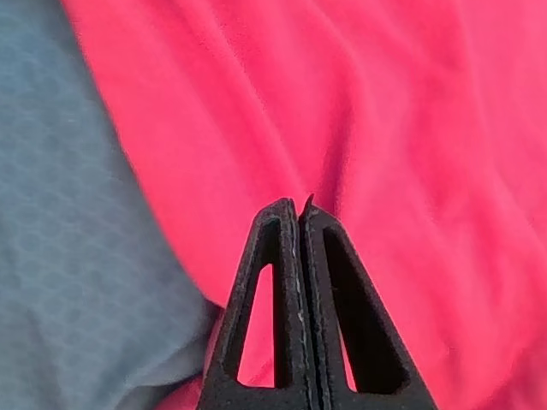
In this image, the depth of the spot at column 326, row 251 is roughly 11.5 cm.
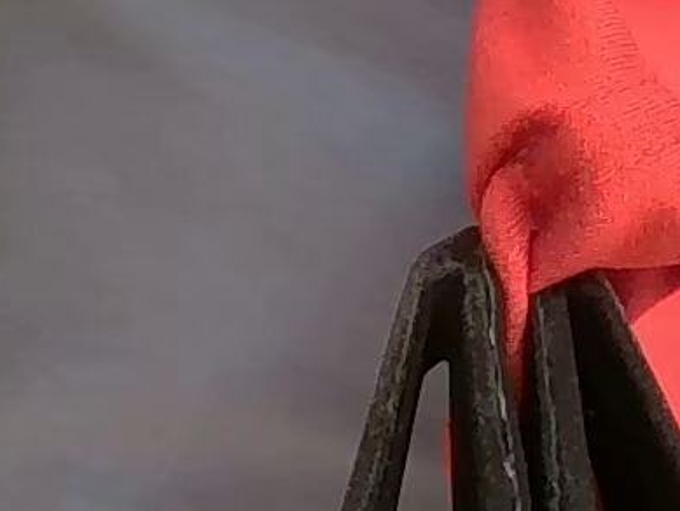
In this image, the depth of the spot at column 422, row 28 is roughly 18.8 cm.
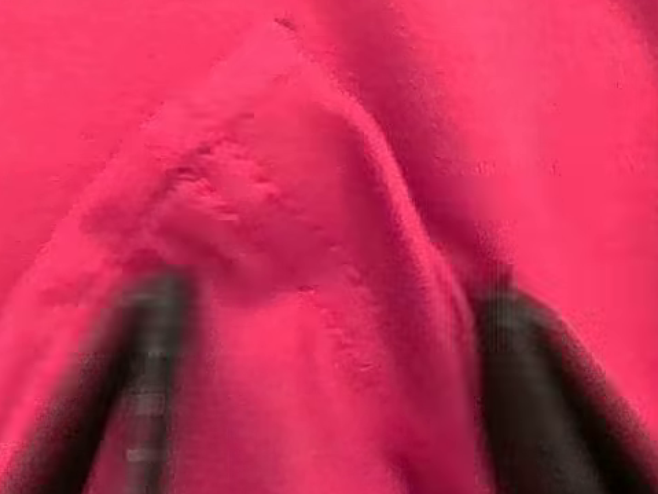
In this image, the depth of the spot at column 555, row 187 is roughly 12.2 cm.
